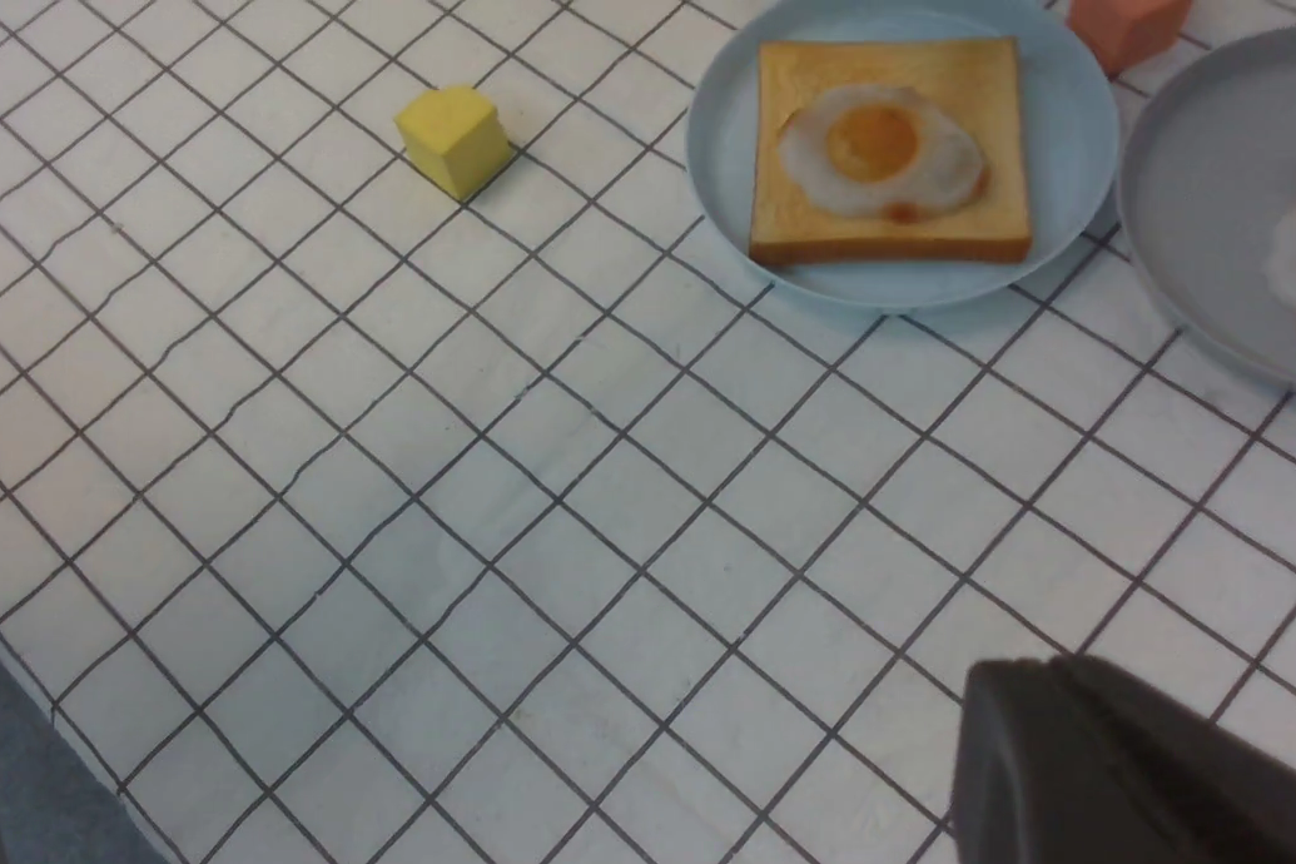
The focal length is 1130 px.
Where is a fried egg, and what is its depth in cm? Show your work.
Location: (883, 158)
Edges: (779, 144), (984, 160)
Apparent size = sqrt((984 - 779)**2 + (160 - 144)**2) = 206 px
Physical size ~ 8.9 cm
Depth = focal length * physical size / apparent size = 1130 * 8.9 / 206 = 48.8 cm
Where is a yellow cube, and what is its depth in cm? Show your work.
Location: (448, 127)
Edges: (420, 96), (490, 176)
Apparent size = sqrt((490 - 420)**2 + (176 - 96)**2) = 106 px
Physical size ~ 4.9 cm
Depth = focal length * physical size / apparent size = 1130 * 4.9 / 106 = 52.2 cm
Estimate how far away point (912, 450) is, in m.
0.474
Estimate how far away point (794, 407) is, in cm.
49.0
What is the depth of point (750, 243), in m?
0.503
